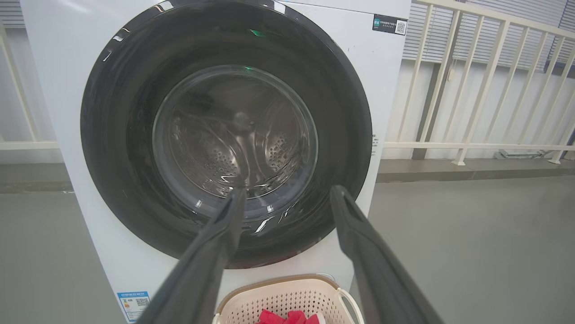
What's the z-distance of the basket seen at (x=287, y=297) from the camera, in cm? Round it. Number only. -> 52
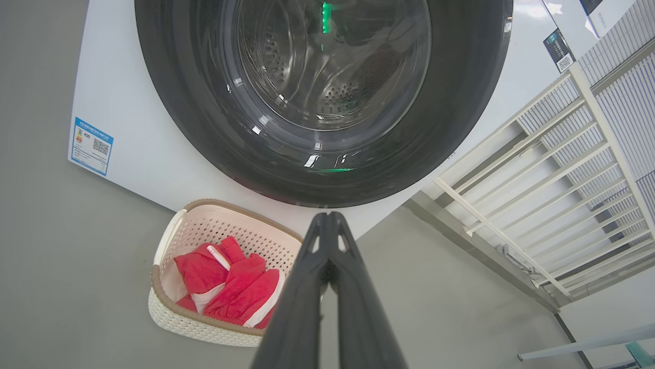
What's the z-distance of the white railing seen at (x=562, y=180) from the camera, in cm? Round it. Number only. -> 142
